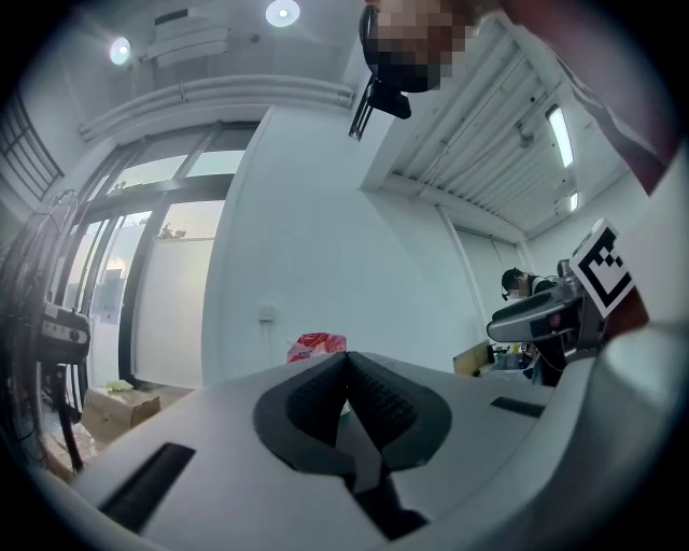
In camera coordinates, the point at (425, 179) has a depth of 1.798 m.
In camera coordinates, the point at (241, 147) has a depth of 1.802 m.
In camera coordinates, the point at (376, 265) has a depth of 1.258 m.
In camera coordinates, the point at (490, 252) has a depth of 2.415 m.
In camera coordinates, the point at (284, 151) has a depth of 1.471 m.
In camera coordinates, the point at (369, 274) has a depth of 1.207 m.
